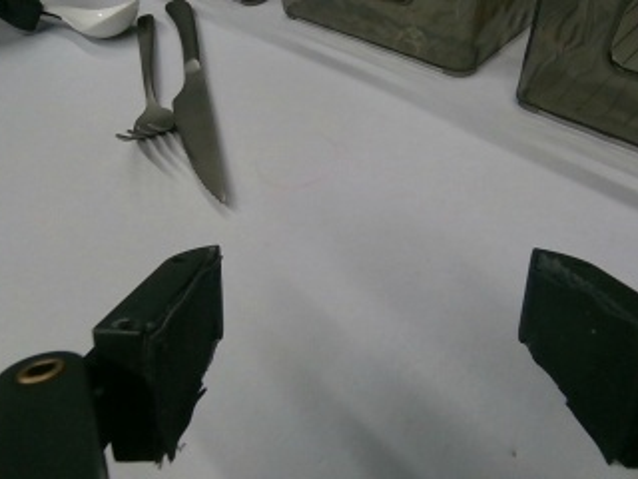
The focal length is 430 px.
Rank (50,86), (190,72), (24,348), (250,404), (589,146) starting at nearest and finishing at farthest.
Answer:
(250,404) < (24,348) < (589,146) < (190,72) < (50,86)

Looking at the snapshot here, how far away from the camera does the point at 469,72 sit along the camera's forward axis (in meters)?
0.23

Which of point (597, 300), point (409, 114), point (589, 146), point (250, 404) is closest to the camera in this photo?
point (597, 300)

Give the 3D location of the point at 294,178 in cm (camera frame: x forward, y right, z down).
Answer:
(19.8, -1.1, -2.8)

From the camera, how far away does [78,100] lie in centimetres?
26.7

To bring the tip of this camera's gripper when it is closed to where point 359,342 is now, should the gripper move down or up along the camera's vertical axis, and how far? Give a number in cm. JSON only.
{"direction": "down", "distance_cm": 2.6}

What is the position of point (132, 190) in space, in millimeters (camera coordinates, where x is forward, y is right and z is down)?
(209, -89, -23)

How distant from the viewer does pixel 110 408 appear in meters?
0.07

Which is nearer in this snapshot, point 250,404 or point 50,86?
point 250,404

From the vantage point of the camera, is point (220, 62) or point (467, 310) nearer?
point (467, 310)

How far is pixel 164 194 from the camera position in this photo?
203 mm

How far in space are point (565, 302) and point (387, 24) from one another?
0.674 feet

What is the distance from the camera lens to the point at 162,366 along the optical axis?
2.66 inches

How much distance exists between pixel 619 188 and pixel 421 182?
3.03 inches

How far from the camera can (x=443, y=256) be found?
16.0cm

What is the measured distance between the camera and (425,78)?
23.0 cm

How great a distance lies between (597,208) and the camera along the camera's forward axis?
164 mm

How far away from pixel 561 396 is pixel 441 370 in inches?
1.36

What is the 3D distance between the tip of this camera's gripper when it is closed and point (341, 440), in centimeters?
5.2

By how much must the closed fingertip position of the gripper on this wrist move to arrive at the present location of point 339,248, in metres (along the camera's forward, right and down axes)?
(0.058, -0.003, -0.005)

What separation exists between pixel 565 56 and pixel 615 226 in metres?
0.07

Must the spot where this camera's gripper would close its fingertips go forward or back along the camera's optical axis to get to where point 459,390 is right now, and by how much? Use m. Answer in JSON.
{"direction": "forward", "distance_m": 0.018}

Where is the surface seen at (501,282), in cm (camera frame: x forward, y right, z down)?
(15.0, 6.4, 1.5)

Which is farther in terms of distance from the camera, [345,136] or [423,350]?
[345,136]

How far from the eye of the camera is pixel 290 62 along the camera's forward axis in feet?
0.85

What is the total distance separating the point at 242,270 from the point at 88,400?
0.371 feet

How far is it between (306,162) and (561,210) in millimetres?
110
